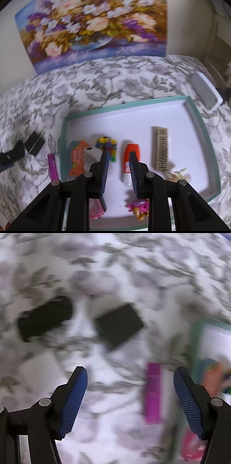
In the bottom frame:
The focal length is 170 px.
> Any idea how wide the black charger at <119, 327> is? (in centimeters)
5.1
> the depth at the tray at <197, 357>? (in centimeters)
19.3
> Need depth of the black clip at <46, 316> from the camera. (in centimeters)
16.9
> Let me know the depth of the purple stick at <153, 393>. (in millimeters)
189
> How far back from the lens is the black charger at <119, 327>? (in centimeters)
18.1
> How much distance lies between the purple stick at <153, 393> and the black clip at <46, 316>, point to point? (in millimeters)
153
